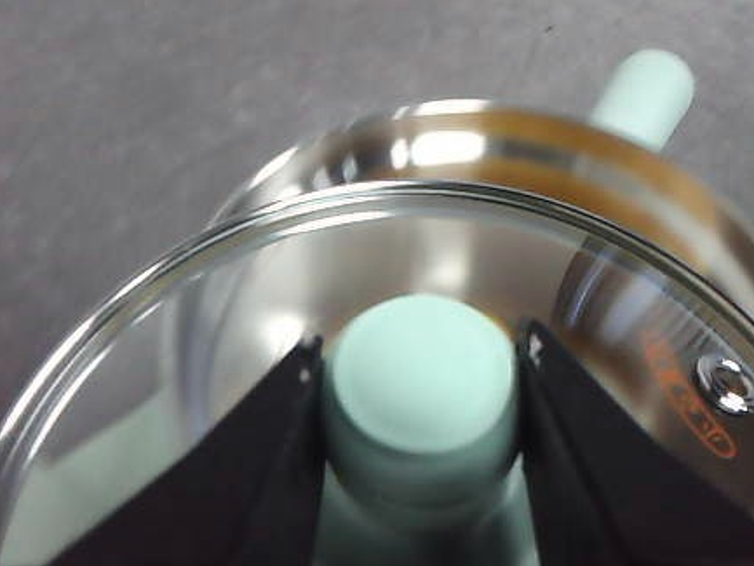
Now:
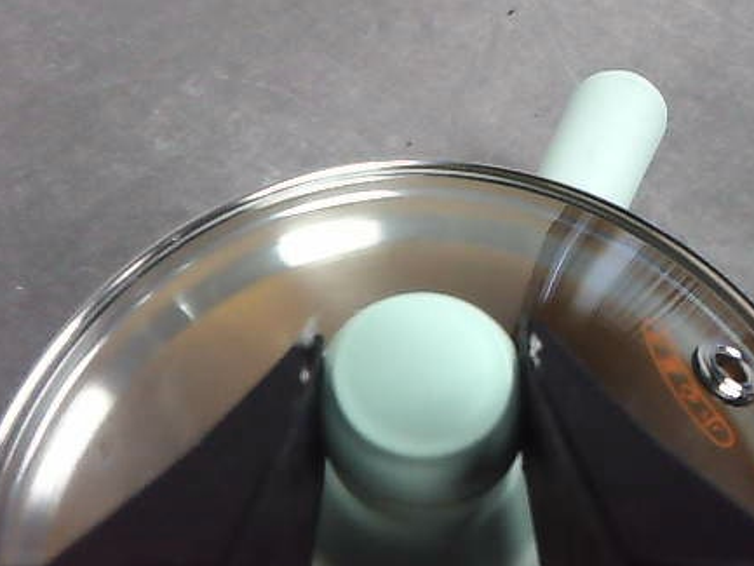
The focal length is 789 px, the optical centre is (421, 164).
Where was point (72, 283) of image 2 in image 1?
[166, 219]
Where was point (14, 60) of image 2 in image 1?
[115, 39]
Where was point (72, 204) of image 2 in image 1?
[166, 157]
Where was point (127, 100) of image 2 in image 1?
[213, 78]
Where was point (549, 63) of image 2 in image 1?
[581, 72]
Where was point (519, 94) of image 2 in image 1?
[554, 96]
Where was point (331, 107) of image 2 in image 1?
[389, 95]
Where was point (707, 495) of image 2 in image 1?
on the gripper
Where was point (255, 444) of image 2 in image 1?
on the gripper
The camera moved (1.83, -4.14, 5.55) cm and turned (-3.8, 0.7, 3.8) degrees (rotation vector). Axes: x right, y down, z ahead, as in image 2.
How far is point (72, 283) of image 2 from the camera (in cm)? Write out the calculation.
Match in image 1: (166, 219)
Lens distortion: small
Without the rotation = (166, 219) rotated by (3.8, -0.7, -3.8) degrees = (159, 184)
Parallax in y = 184 - 283 = -99 px
Pixels from centre = 184 - 164 = 20 px
Depth = (focal length · move down - pixels from centre · move ahead) / parallax = (789 · (-4.14) - 20 · 5.55) / (-99) = (-3266.46 - 111) / (-99) = -3377.46 / (-99) = 34.1 cm
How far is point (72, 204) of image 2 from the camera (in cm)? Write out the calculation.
Match in image 1: (166, 157)
Lens distortion: small
Without the rotation = (166, 157) rotated by (3.8, -0.7, -3.8) degrees = (153, 122)
Parallax in y = 122 - 204 = -82 px
Pixels from centre = 122 - 164 = -42 px
Depth = (focal length · move down - pixels from centre · move ahead) / parallax = (789 · (-4.14) - (-42) · 5.55) / (-82) = (-3266.46 - (-233.1)) / (-82) = -3033.36 / (-82) = 37.0 cm
